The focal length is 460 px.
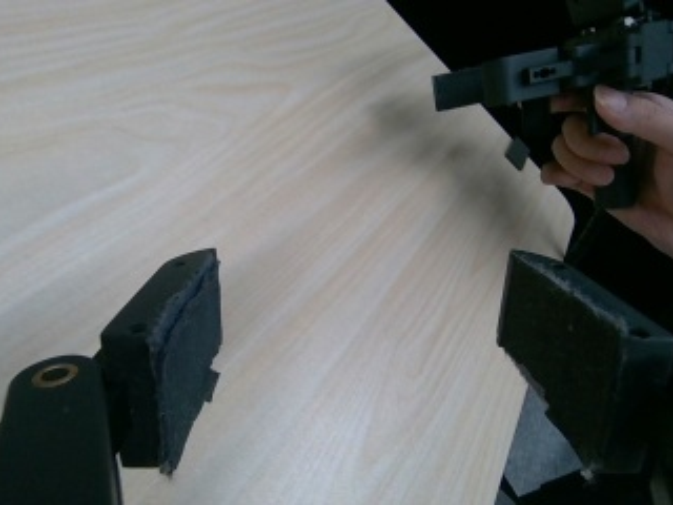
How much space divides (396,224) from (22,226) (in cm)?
19.5

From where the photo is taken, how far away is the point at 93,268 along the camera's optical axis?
16.9 centimetres

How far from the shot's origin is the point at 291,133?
26.9 cm

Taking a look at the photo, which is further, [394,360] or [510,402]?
[510,402]

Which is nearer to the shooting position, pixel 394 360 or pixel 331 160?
pixel 394 360

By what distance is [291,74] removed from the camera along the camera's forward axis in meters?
0.297

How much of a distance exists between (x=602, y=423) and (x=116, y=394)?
0.074 meters

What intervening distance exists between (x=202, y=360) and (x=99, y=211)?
120 millimetres

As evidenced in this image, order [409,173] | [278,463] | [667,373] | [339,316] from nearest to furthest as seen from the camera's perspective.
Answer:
[667,373] < [278,463] < [339,316] < [409,173]

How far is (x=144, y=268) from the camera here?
0.180 meters

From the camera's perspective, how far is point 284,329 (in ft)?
0.667

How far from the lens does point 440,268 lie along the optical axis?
288 mm

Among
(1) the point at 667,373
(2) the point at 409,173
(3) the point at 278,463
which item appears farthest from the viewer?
(2) the point at 409,173

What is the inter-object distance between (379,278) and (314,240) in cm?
4.3

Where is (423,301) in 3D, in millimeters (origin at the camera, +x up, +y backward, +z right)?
(-28, -264, 50)

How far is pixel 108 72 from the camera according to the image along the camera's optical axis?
0.215 m

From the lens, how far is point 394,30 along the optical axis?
0.417m

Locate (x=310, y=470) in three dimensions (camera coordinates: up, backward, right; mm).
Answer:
(-86, -179, -10)

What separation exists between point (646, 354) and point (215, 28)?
28.5 cm

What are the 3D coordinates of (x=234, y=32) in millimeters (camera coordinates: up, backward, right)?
(138, -284, -64)

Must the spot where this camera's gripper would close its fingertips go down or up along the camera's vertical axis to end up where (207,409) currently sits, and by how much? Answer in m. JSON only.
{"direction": "down", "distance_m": 0.051}

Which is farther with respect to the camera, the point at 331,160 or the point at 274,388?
the point at 331,160

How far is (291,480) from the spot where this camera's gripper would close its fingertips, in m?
0.102

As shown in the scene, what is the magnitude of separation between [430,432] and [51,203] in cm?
19.4

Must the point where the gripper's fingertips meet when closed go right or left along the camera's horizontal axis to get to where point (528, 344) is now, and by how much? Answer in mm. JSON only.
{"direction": "right", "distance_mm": 32}

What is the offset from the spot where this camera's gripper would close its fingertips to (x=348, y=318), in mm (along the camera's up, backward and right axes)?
(-25, -113, 0)

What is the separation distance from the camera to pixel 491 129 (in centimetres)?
43.1
